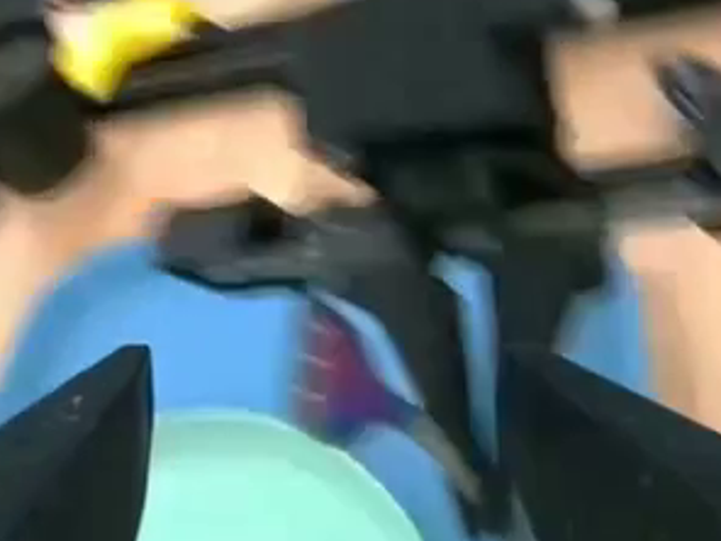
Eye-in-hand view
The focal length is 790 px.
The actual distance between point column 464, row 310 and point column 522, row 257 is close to 2.9 centimeters.
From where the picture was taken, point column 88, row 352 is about 46.7 centimeters away.
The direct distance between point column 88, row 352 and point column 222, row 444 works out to 14.0 centimeters.
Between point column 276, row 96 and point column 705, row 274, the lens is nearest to point column 705, row 274.
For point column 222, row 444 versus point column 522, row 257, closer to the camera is point column 522, row 257.
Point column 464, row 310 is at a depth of 22.2 centimeters.
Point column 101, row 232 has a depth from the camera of 53.7 centimeters.
